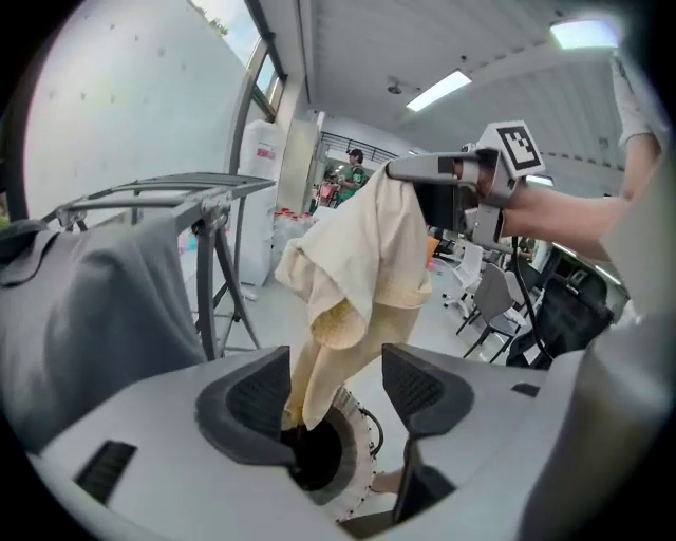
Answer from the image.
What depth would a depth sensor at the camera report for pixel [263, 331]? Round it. Approx. 3 ft.
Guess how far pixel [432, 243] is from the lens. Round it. Approx. 5 ft.
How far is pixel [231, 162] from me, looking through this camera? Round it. Approx. 4 ft.
